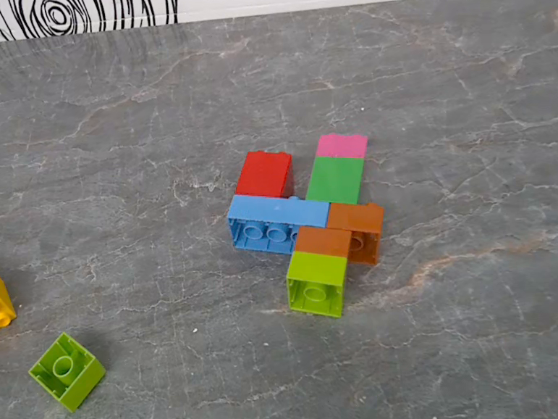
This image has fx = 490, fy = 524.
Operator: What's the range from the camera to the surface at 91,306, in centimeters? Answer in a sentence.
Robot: I'd estimate 32.2 cm.
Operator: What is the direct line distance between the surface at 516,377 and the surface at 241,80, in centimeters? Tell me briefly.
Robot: About 31.4 cm.
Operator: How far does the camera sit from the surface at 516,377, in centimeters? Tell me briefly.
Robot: Looks like 27.6 cm.
